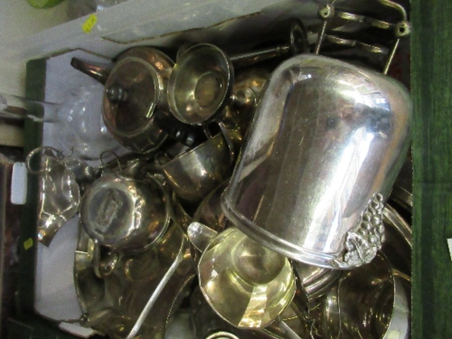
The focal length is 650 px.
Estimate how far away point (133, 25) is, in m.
0.767
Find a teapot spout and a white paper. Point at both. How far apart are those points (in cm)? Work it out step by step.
Teapot spout: at (91, 70), depth ~ 86.4 cm
White paper: at (18, 184), depth ~ 89.1 cm
Offset across the image ~ 18.5 cm
Depth offset = 89.1 - 86.4 = 2.7 cm
Distance = sqrt(offset across the image**2 + depth offset**2) = sqrt(18.5**2 + 2.7**2) = 18.7 cm
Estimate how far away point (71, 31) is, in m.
0.821
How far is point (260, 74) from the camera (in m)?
0.764
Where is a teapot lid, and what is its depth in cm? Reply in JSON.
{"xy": [130, 95], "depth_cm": 80.9}
